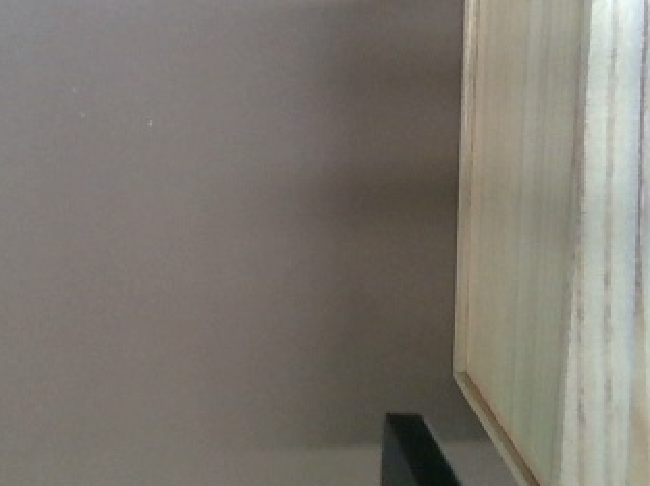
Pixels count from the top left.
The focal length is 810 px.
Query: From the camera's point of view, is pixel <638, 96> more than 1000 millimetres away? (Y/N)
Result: N
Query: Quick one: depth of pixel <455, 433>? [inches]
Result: 29.7 inches
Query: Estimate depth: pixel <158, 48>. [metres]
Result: 0.607 metres
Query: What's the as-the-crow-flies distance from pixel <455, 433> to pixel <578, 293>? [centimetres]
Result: 30.4 centimetres
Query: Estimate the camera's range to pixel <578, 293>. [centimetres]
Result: 48.4 centimetres
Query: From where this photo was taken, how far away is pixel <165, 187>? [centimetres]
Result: 64.4 centimetres
